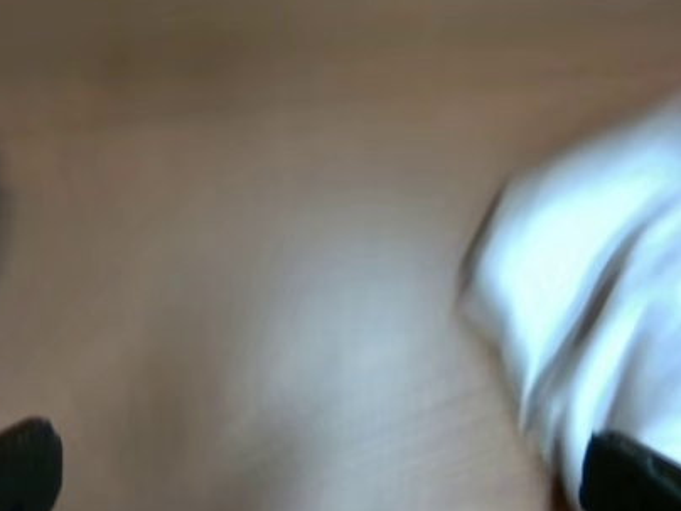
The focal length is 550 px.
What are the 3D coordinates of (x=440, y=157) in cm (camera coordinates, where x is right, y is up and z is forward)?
(8.8, 8.6, 48.4)

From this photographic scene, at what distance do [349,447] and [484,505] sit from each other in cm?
10.8

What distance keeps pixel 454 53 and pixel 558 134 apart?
0.409ft

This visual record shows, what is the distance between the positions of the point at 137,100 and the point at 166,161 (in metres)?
0.06

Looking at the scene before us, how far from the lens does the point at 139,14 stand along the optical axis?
350 millimetres

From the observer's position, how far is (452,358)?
0.43 m

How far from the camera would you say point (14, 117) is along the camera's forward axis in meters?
0.44

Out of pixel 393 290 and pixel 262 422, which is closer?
pixel 262 422

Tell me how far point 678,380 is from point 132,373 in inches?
15.03

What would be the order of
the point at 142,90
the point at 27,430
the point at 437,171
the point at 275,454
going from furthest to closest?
the point at 437,171 > the point at 142,90 > the point at 275,454 > the point at 27,430

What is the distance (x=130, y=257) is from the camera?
0.43 m

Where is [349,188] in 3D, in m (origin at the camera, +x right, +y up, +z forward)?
(0.008, 0.057, 0.465)

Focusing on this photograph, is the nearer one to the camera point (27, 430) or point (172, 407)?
point (27, 430)

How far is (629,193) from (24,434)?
0.47 metres

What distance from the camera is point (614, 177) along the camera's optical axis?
1.491 ft

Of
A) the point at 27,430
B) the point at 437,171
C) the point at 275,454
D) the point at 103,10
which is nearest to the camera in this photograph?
the point at 27,430

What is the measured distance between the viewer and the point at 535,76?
20.50 inches

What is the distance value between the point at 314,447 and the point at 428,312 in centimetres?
13.7

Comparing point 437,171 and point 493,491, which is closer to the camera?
point 493,491

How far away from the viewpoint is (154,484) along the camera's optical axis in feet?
1.25

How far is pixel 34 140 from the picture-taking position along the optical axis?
0.44 metres

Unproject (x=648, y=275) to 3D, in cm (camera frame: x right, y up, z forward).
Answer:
(23.2, -1.5, 41.7)

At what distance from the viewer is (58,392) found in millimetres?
391
